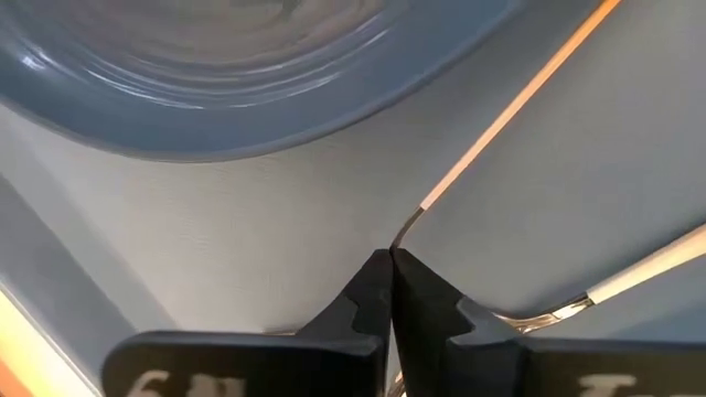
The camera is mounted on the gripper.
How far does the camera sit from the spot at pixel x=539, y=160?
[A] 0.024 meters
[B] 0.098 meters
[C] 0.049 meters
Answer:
B
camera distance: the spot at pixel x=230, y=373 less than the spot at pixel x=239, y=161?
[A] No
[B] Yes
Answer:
B
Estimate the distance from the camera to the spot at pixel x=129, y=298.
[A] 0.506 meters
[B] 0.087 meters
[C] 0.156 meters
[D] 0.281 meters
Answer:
C
